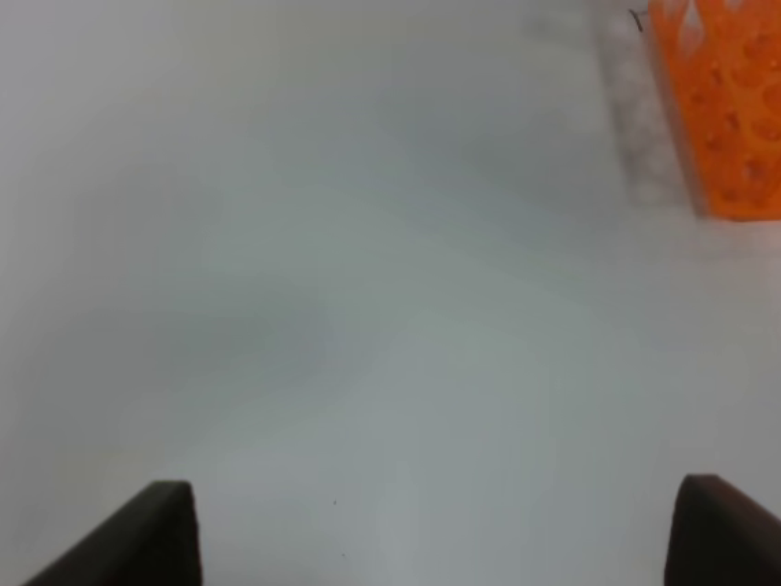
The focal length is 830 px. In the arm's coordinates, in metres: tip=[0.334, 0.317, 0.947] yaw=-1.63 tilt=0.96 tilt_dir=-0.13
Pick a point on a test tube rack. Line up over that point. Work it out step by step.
Test tube rack: pixel (755, 110)
Going straight down, the gripper lands: below the image
Gap right in the image ≈ 0.178 m
Gap up in the image ≈ 0.262 m
Image right, in the arm's axes = (cos(yaw), sin(yaw)) = (cos(-1.63), sin(-1.63)) = (-0.059, -0.998)
Image up, in the arm's axes = (-sin(yaw), cos(yaw)) = (0.998, -0.059)
Move = gap right × image right + gap up × image up = 0.178 × (-0.059, -0.998) + 0.262 × (0.998, -0.059) = (0.251, -0.193) m
Target = tip + move = (0.334, 0.317) + (0.251, -0.193) = (0.585, 0.124) m
Distance to move = √(0.251² + (-0.193)²) = 0.317 m
Lined up to begin with (within 0.02 m)? 0.317 ≥ 0.02, so no
